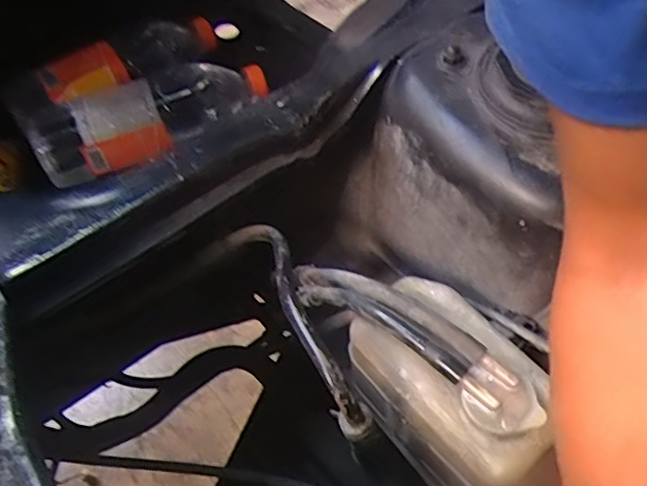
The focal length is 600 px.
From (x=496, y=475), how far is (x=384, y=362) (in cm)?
8.8

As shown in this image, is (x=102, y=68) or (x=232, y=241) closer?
(x=232, y=241)

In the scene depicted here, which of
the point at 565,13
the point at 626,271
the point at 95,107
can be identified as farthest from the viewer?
the point at 95,107

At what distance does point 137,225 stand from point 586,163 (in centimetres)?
23.4

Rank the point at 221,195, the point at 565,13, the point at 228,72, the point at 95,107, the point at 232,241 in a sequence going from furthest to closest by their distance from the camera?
the point at 228,72 > the point at 95,107 > the point at 232,241 > the point at 221,195 > the point at 565,13

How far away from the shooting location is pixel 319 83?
1.272 ft

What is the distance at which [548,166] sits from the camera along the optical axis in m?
0.347

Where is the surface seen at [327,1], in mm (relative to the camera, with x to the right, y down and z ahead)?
(14, -781, 1960)

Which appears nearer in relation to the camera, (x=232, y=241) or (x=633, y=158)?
(x=633, y=158)

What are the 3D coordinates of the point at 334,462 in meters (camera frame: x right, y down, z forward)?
(0.009, 0.195, 0.538)

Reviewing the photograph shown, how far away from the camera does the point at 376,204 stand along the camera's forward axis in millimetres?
473

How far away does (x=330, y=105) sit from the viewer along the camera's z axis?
380mm

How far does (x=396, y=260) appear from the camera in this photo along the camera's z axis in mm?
492

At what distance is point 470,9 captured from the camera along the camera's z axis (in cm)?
41.4

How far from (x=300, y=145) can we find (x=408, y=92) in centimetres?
8.1

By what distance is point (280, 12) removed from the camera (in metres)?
0.862

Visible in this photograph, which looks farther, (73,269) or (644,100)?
(73,269)

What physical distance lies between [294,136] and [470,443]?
0.206 meters

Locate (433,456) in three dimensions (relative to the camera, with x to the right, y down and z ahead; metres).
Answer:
(0.072, 0.139, 0.395)

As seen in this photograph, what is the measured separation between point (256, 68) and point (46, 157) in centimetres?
23.8

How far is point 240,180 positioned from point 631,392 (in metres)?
0.237

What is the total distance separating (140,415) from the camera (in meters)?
0.553

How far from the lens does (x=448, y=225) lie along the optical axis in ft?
1.326
